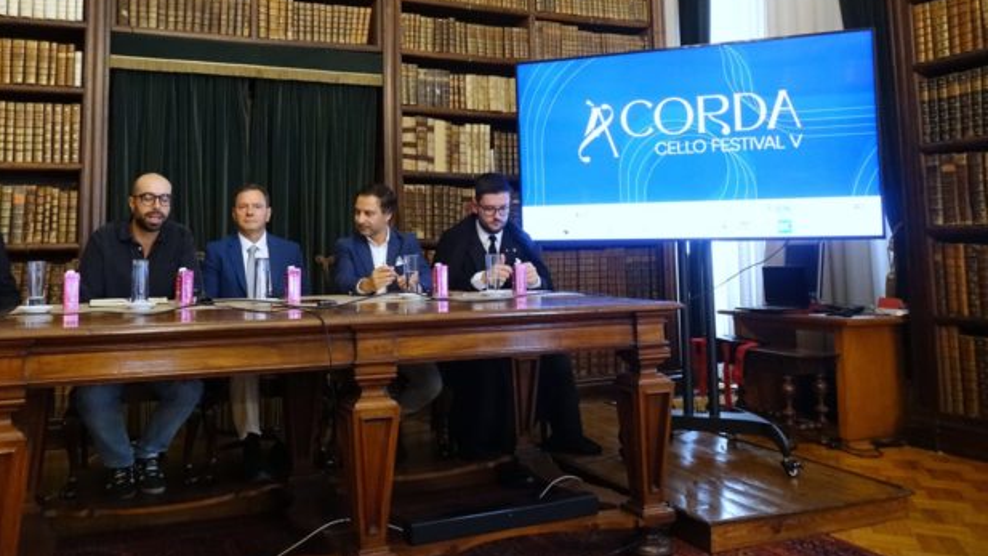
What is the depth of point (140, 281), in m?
2.468
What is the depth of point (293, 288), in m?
2.317
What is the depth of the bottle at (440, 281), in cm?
263.0
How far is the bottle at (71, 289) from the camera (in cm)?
213.0
